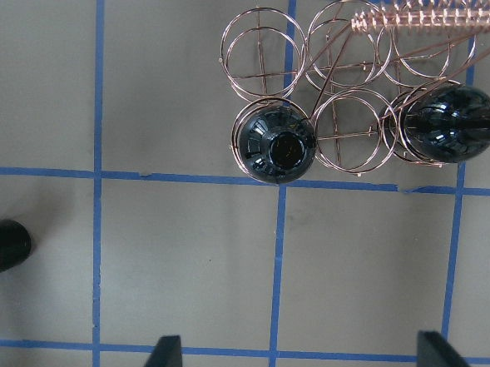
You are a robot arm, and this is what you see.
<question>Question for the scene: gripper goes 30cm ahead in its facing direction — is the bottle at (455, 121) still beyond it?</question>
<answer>No.</answer>
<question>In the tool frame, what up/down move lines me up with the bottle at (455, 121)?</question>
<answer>The gripper should go 110mm up.</answer>
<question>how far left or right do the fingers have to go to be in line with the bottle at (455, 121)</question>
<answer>Best guess: 147mm to the right.</answer>
